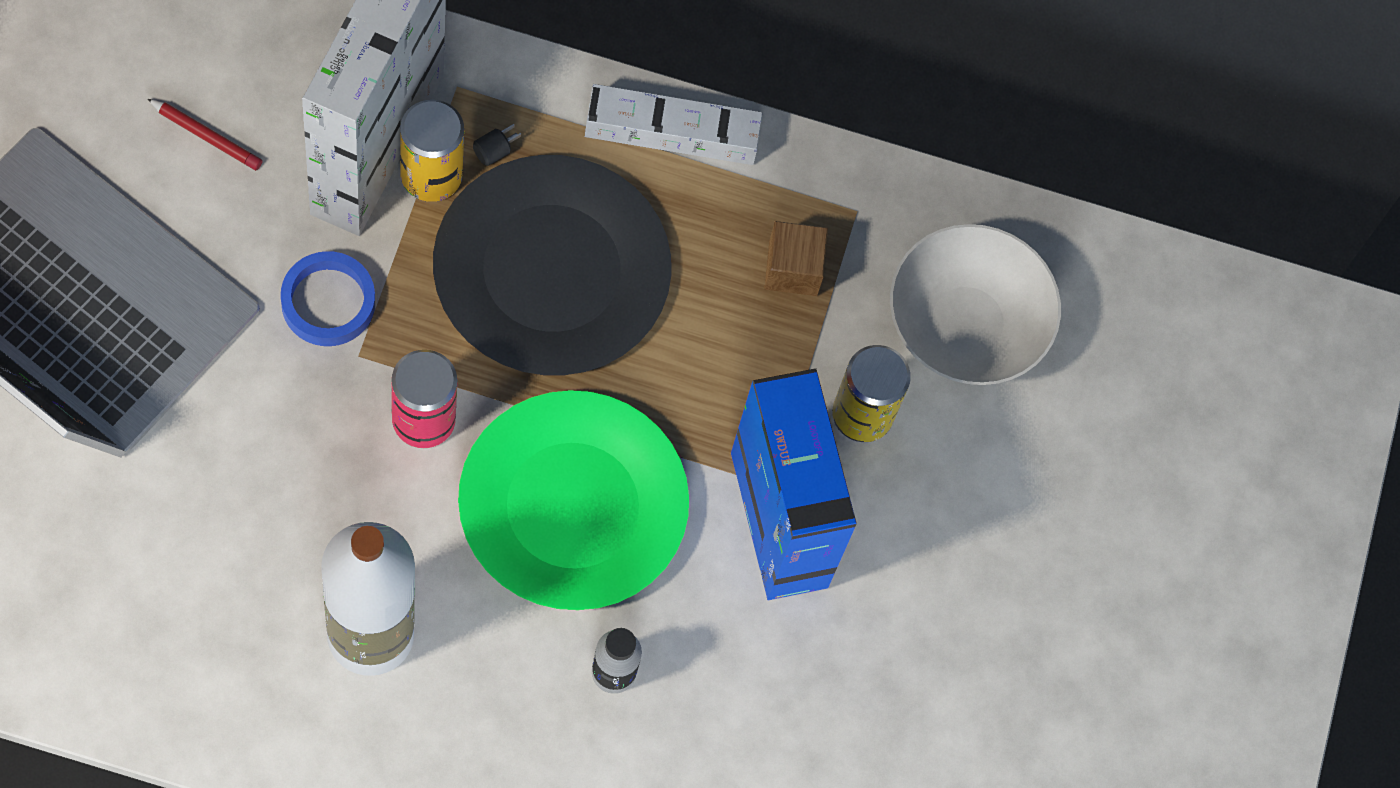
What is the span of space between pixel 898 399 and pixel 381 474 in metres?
0.54

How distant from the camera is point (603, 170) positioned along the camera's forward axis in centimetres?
334.5

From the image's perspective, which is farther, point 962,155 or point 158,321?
point 962,155

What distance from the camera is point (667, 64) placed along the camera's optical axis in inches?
157.18

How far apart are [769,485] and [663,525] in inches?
7.09

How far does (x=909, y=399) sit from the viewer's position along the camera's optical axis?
130.07 inches

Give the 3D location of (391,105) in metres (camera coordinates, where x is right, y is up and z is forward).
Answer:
(-0.314, 0.294, 3.180)

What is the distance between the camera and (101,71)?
3.35 meters

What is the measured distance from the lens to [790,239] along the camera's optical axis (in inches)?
129.57

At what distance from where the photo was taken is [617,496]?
3.23m

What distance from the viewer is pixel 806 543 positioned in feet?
9.98

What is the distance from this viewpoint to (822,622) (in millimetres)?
3210

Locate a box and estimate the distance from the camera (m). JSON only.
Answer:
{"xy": [792, 484], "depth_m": 3.024}

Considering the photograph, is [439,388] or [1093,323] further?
[1093,323]

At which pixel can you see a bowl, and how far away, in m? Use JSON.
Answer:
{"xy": [975, 304], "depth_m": 3.344}

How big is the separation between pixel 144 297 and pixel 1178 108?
4.152ft

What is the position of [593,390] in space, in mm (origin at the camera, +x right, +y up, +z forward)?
(-112, 4, 3273)

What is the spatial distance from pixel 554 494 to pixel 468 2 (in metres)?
0.98
